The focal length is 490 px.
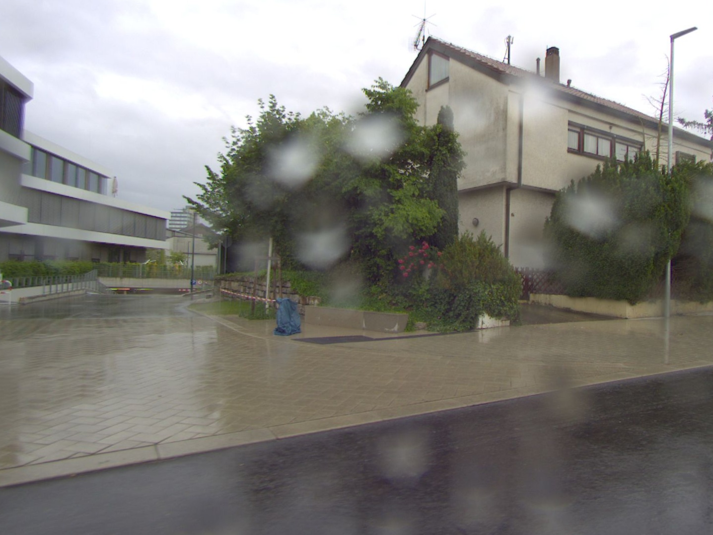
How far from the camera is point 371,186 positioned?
12114 mm

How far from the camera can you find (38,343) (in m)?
9.00

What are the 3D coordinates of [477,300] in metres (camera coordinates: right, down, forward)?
(2.71, 0.70, 10.73)

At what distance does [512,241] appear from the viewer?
52.2 ft

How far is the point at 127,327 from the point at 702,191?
55.0ft

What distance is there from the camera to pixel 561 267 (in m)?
14.1

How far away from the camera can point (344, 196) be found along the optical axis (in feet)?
48.3

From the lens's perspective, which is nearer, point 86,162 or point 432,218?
point 432,218

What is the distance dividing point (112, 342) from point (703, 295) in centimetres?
1653

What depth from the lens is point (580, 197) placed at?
13857 millimetres

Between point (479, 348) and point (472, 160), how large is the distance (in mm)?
7690

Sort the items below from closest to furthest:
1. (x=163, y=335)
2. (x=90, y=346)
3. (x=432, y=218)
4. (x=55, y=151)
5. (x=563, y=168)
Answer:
(x=90, y=346)
(x=163, y=335)
(x=432, y=218)
(x=563, y=168)
(x=55, y=151)

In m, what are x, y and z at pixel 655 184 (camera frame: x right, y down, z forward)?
(8.07, -2.16, 12.63)

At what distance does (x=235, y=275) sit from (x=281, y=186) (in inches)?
380

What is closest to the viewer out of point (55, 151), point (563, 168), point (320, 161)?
point (320, 161)

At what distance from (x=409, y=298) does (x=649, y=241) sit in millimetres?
6820

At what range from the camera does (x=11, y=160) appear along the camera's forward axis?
34.4m

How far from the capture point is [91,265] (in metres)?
53.7

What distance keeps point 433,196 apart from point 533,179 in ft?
17.0

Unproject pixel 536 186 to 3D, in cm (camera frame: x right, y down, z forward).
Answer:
(620, -268, 1640)

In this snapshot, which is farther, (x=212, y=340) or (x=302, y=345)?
(x=302, y=345)

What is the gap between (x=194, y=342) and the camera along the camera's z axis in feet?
29.3

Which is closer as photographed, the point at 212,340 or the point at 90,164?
the point at 212,340
